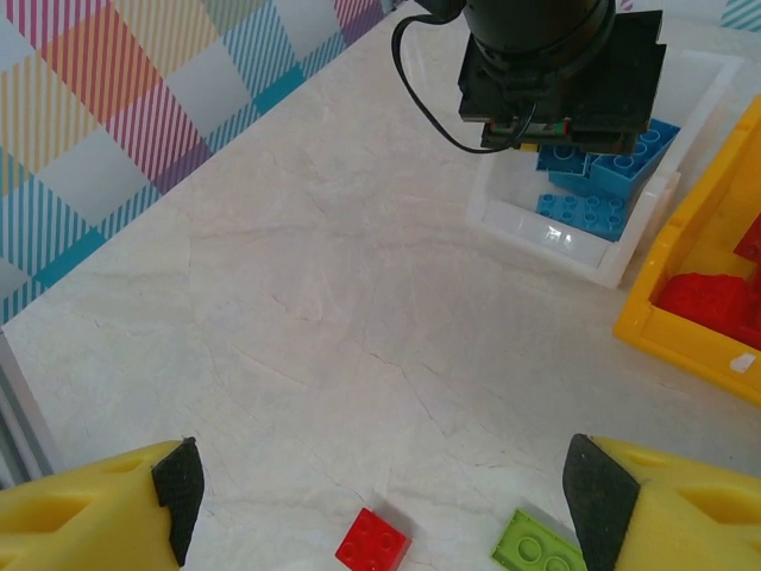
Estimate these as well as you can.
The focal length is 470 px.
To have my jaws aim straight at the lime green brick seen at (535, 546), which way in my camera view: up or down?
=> down
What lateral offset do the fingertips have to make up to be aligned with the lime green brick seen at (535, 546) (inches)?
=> right: 3 in
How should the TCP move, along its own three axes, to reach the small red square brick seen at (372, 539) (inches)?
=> left: 0 in; down: 7 in; forward: 4 in
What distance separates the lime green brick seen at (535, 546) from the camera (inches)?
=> around 10 in
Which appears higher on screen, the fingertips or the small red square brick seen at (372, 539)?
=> the fingertips
